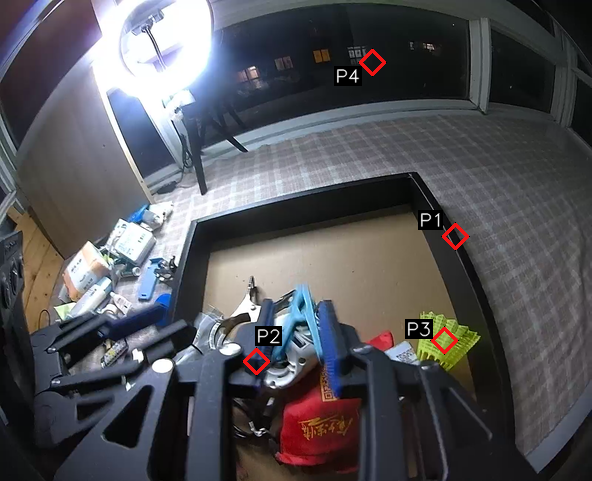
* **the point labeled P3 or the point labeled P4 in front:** the point labeled P3
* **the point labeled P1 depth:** 19 cm
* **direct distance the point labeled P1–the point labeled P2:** 21 cm
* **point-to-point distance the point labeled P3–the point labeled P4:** 58 cm
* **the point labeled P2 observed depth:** 7 cm
